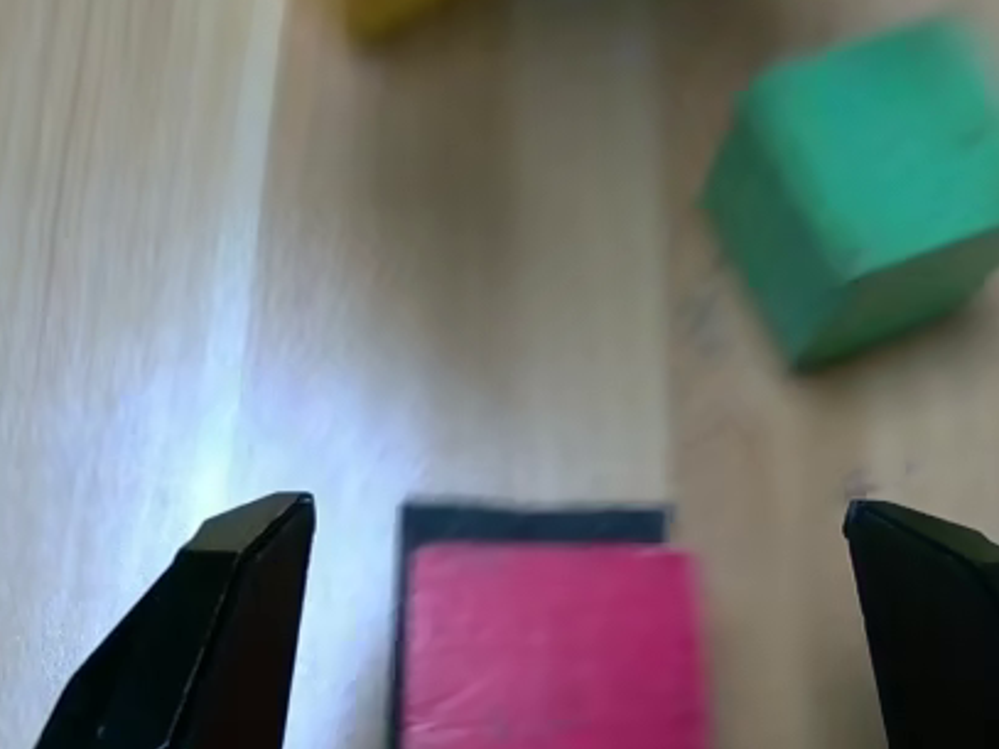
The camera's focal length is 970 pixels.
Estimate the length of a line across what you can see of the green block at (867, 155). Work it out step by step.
Physical span ≈ 5.4 cm
Endpoints: (811, 57), (954, 306)
Apparent span = sqrt((954 - 811)^2 + (306 - 57)^2) = 287 px
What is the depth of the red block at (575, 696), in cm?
13.2
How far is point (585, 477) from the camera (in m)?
0.18
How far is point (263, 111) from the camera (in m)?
0.20
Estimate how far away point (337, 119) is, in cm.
20.2
